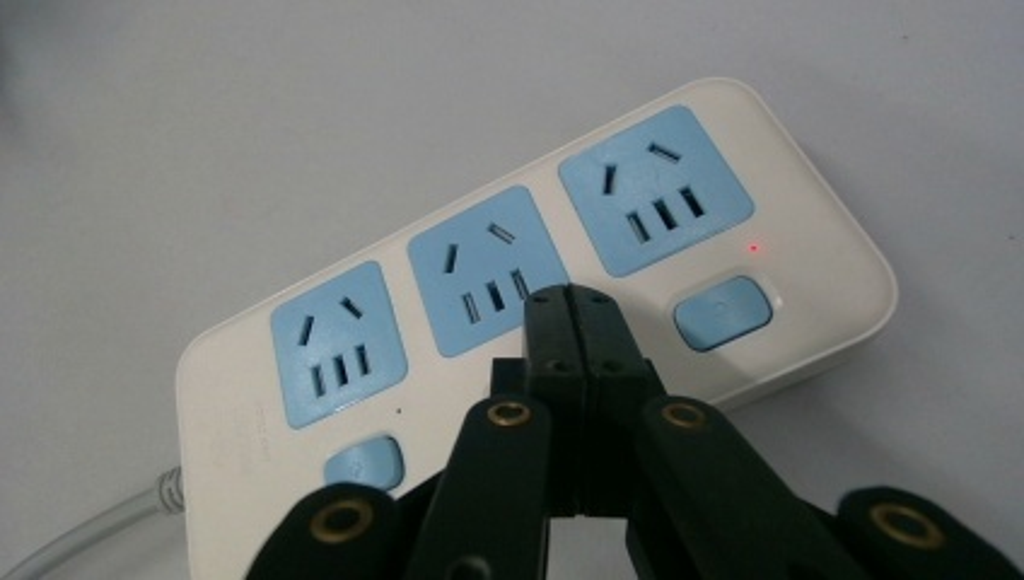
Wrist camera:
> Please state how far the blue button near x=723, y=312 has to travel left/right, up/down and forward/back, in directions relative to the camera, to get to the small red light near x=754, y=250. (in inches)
right by 0.3 in, then up by 0.5 in, then forward by 0.1 in
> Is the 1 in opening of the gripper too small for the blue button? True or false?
false
